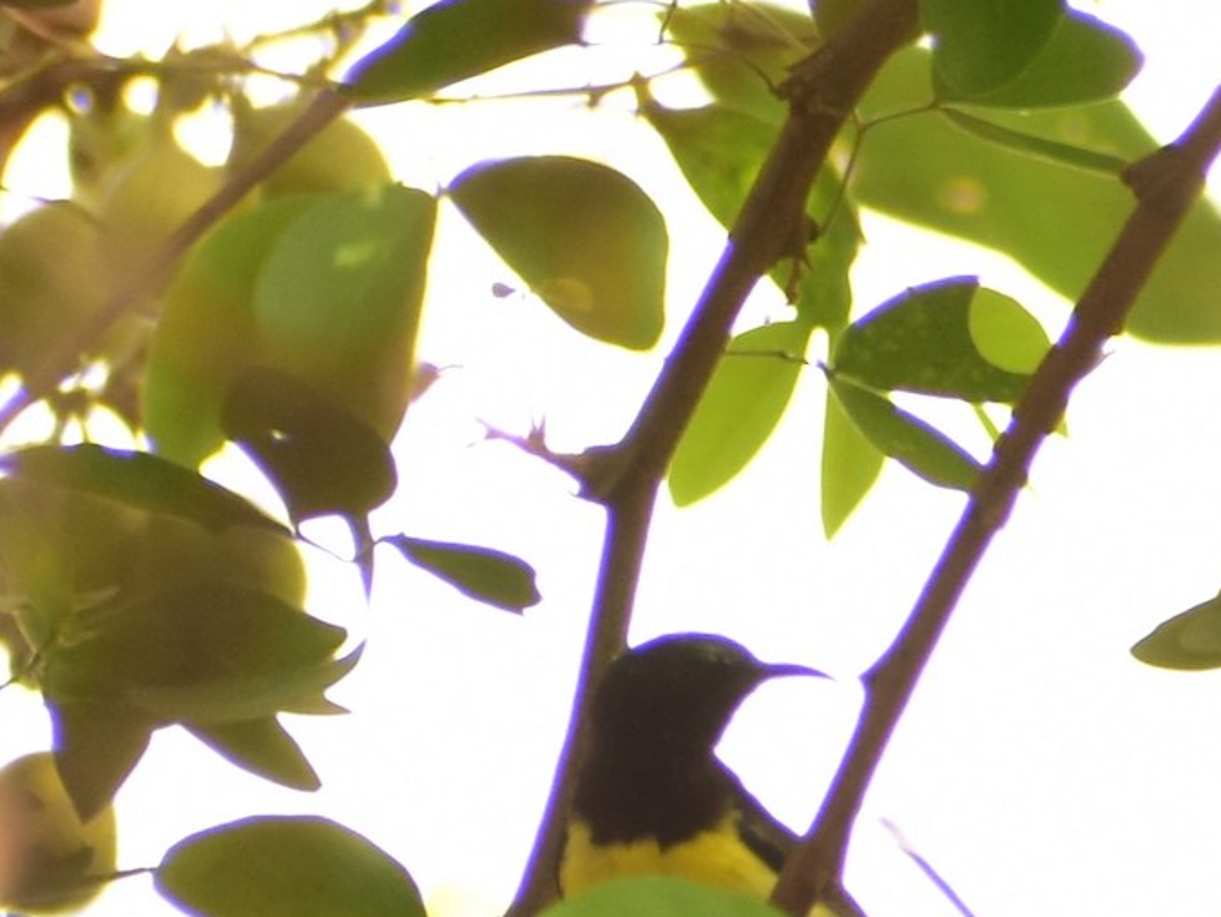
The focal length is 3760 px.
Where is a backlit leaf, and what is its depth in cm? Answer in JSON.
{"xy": [294, 883], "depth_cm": 42.9}
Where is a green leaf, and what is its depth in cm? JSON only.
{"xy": [1051, 205], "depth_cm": 48.6}
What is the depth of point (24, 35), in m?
0.49
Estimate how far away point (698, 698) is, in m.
0.69
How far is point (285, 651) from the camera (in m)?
0.42
